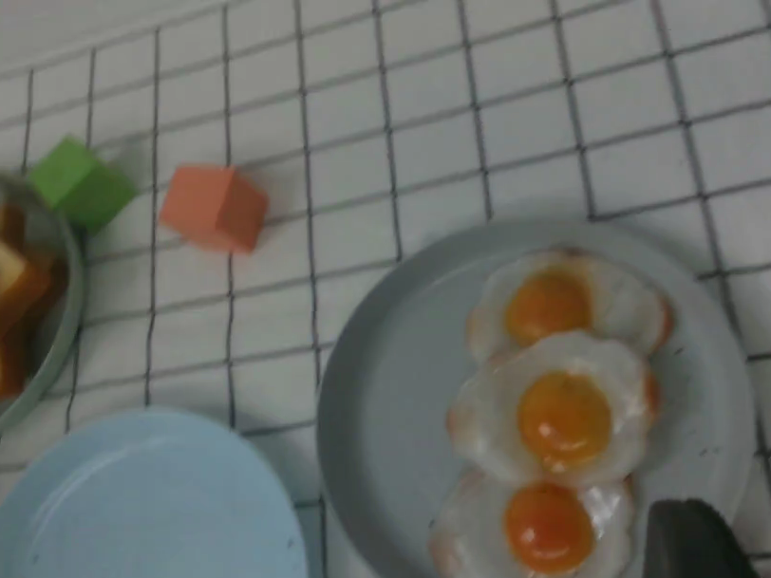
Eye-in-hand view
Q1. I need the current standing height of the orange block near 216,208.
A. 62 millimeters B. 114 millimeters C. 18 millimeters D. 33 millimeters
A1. D

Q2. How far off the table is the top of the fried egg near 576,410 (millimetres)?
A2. 20 millimeters

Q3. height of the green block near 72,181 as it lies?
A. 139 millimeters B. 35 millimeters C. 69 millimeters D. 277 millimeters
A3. B

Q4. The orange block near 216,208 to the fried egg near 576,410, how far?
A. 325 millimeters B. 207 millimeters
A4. B

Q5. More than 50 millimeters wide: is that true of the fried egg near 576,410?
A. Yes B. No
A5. A

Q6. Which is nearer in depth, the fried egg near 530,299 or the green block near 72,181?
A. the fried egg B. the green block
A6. A

